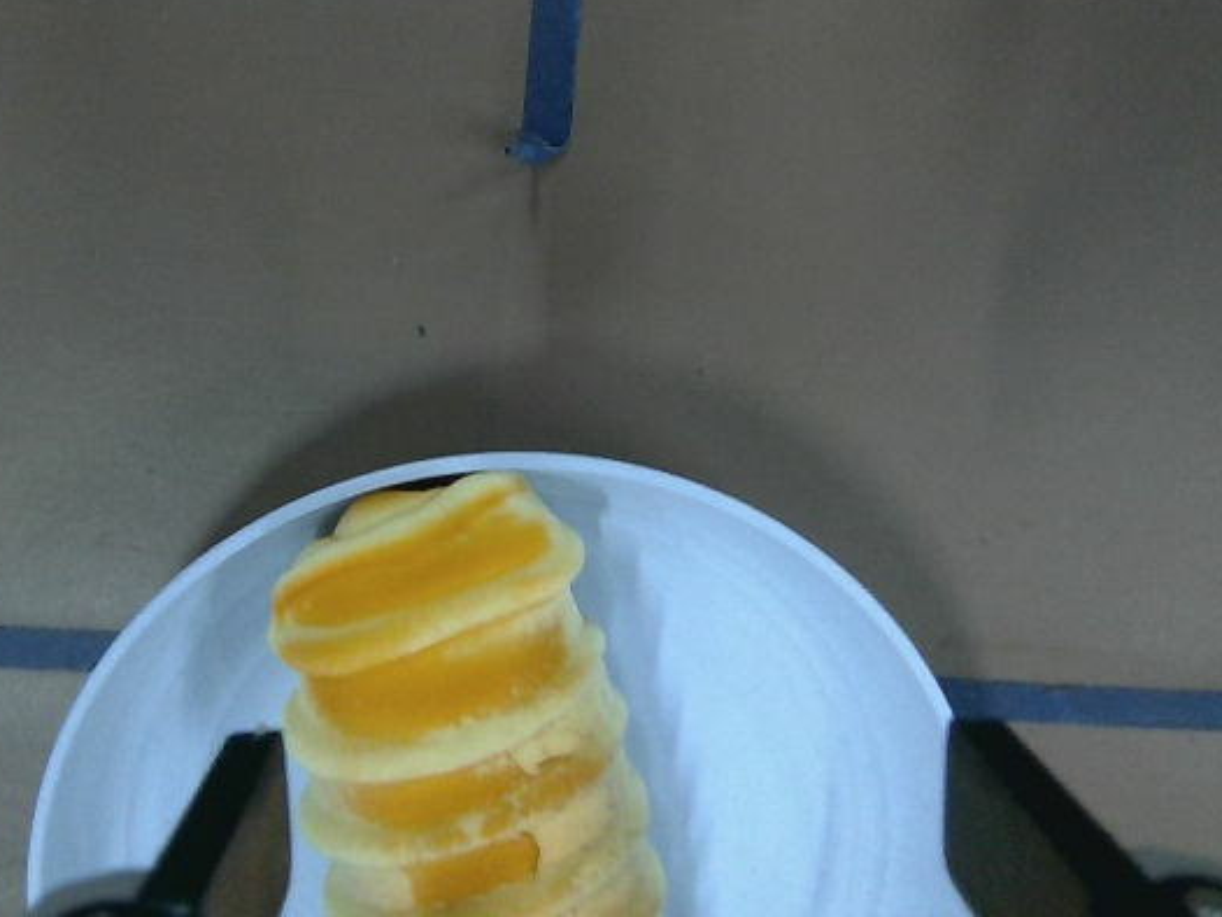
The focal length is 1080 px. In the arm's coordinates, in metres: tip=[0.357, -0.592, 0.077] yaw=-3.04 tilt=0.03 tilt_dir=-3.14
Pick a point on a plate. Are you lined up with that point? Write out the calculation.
Plate: pixel (790, 713)
Spot straight below the gripper: (583, 629)
Gap right in the picture: about 0.048 m
Gap up in the picture: about -0.032 m
Picture right, in the arm's axes = (cos(yaw), sin(yaw)) = (cos(-3.04), sin(-3.04)) = (-0.995, -0.101)
Picture up, in the arm's axes = (-sin(yaw), cos(yaw)) = (0.101, -0.995)
Move = gap right * picture right + gap up * picture up = 0.048 * (-0.995, -0.101) + (-0.032) * (0.101, -0.995) = (-0.051, 0.027) m
Target = tip + move = (0.357, -0.592) + (-0.051, 0.027) = (0.306, -0.565) m
Length of the move = sqrt((-0.051)^2 + 0.027^2) = 0.058 m
Lined up (within 0.02 m)? 0.058 >= 0.02, so no
